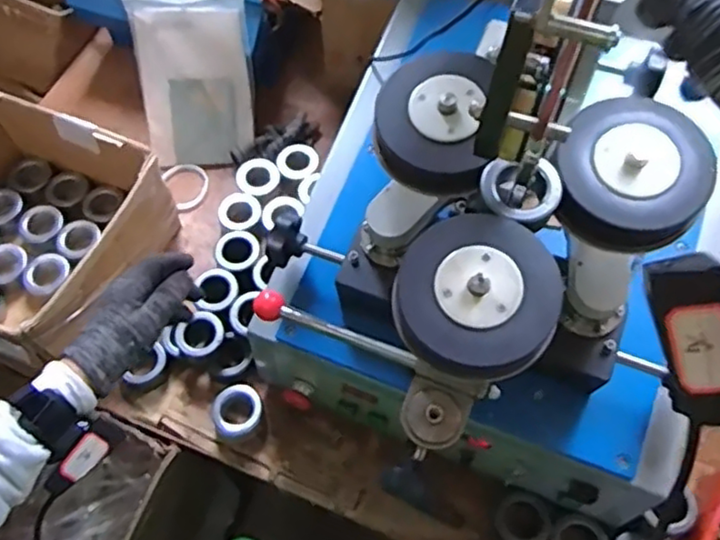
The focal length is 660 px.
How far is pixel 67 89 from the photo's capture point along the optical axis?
3.875ft

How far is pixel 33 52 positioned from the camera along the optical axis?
118.7cm

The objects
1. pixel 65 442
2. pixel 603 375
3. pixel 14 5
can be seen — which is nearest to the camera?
pixel 65 442

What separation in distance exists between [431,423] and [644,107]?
0.344 meters

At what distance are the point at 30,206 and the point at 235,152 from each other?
33.0 cm

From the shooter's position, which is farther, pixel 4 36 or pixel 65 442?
pixel 4 36

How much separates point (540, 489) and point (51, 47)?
1.090m

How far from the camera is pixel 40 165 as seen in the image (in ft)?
3.405

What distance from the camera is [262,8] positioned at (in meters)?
1.022

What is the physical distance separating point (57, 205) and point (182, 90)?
0.268 meters

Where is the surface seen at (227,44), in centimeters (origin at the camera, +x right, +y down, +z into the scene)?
(-20.5, -35.0, 101.8)

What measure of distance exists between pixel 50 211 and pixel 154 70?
27.5cm

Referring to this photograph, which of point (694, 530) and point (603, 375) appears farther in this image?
point (694, 530)

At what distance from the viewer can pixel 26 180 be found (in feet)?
3.396

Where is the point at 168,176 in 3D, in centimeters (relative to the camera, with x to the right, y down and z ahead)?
(-31.6, -15.4, 107.9)

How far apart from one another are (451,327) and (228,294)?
1.517 feet

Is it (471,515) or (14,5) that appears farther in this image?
(14,5)

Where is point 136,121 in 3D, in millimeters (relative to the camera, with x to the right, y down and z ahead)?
(-394, -262, 1152)

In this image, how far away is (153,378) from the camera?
904 mm

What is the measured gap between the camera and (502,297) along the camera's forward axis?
0.541 m

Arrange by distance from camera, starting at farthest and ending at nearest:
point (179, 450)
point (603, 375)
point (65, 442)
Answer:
point (179, 450) > point (603, 375) > point (65, 442)

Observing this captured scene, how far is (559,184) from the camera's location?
580 millimetres

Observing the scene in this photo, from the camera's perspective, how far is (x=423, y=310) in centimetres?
55.2
